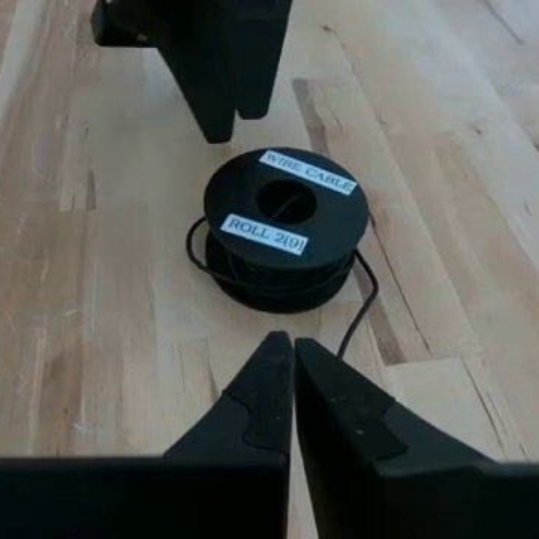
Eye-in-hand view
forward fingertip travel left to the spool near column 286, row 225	0.090 meters.
